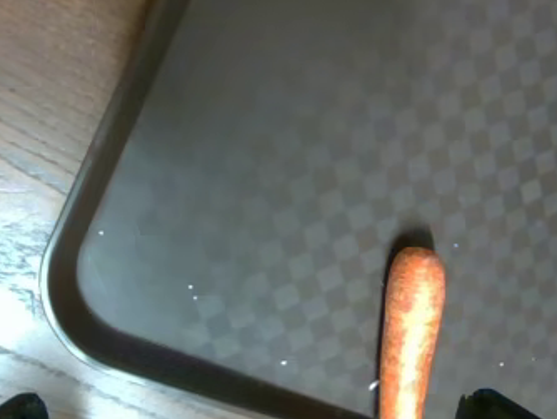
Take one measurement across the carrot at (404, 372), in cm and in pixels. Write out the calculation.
True size: about 2.7 cm
Edges: (381, 371), (429, 375)
Size in pixels = sqrt((429 - 381)^2 + (375 - 371)^2) = 48 px
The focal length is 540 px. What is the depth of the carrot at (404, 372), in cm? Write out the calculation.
Distance from the camera = focal length * true size / size in pixels = 540 * 2.7 / 48 = 30.4 cm
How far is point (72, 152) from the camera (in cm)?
23.8
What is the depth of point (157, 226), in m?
0.25
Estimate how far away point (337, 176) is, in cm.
27.0
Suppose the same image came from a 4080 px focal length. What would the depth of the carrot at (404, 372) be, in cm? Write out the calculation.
Distance from the camera = focal length * true size / size in pixels = 4080 * 2.7 / 48 = 229.5 cm
